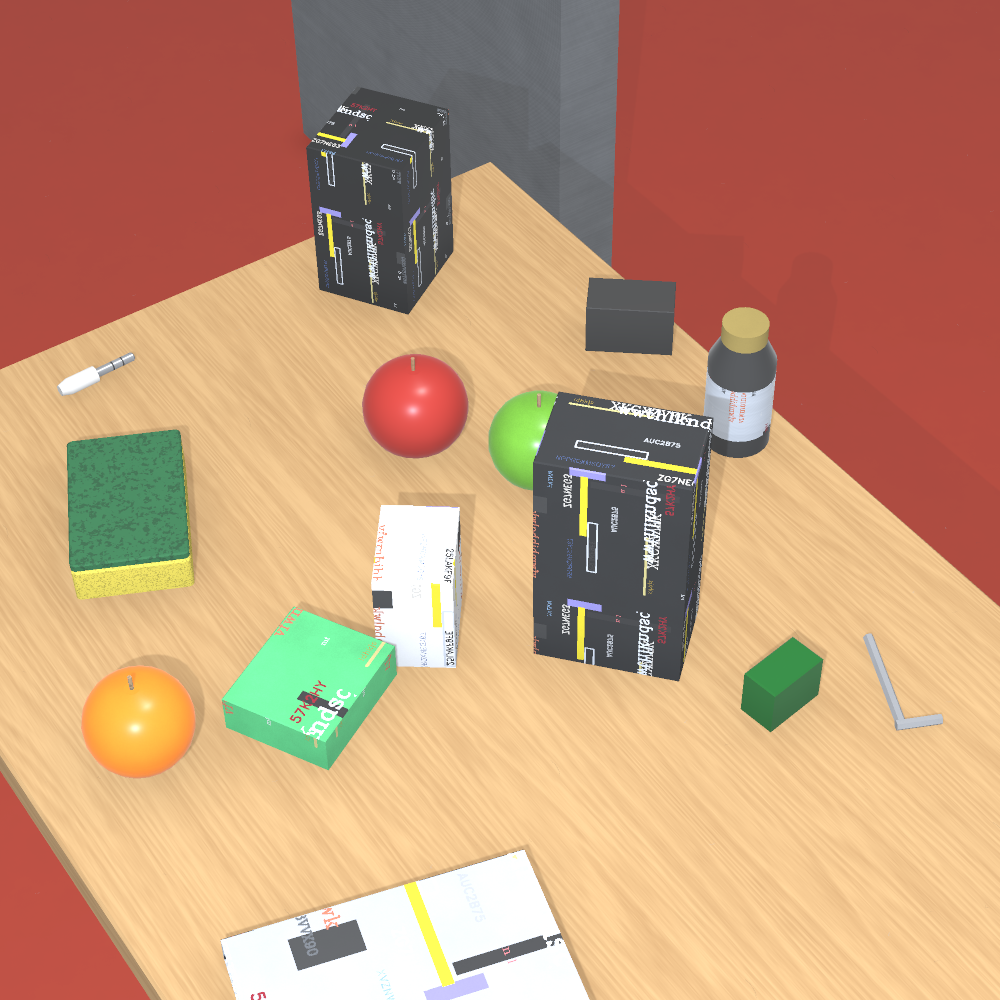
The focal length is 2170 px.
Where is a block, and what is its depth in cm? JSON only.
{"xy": [781, 684], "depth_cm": 125.1}
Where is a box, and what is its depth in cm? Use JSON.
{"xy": [381, 199], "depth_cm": 147.1}
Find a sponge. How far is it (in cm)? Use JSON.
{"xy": [128, 514], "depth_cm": 135.6}
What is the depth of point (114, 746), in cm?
121.4
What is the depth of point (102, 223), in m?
3.084
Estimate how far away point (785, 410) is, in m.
2.794
